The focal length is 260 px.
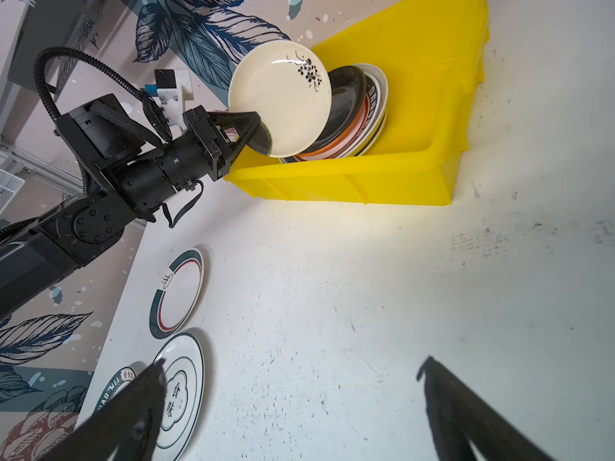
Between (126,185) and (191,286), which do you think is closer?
(126,185)

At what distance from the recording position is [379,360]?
26.9 centimetres

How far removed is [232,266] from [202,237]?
0.16m

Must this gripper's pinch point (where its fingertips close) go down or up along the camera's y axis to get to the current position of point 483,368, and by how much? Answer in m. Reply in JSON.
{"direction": "down", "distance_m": 0.057}

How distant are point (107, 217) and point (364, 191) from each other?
29.8 cm

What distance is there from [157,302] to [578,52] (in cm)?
75.4

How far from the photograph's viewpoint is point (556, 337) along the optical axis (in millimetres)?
205

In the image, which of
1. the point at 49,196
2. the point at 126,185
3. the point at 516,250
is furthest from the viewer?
the point at 49,196

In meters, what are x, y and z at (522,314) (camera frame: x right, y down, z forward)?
(0.175, 0.064, 0.222)

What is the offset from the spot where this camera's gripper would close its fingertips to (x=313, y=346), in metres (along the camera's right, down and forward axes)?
(0.012, 0.083, 0.223)

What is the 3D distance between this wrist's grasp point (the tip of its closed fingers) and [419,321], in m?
0.21

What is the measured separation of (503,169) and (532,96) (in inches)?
3.47

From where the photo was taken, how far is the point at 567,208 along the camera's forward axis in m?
0.23

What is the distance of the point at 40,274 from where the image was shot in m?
0.25

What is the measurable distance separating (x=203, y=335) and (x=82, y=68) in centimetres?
59.2

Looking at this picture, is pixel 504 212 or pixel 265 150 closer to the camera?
pixel 504 212

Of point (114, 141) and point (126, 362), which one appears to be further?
point (126, 362)

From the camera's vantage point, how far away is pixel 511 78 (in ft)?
1.02

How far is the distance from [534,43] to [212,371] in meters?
0.59

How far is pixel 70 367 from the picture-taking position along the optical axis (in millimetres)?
655

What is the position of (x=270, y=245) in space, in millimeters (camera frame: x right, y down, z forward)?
(-64, 24, 441)

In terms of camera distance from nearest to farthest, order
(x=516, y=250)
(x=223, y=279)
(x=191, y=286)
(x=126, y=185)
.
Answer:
(x=516, y=250), (x=126, y=185), (x=223, y=279), (x=191, y=286)

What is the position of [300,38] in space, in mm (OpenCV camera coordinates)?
(-15, -358, 509)

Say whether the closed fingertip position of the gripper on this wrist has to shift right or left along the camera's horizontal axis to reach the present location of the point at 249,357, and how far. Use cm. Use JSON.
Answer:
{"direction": "left", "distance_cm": 7.8}

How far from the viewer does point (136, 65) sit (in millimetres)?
534

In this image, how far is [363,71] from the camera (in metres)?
0.40

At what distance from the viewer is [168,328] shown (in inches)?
19.83
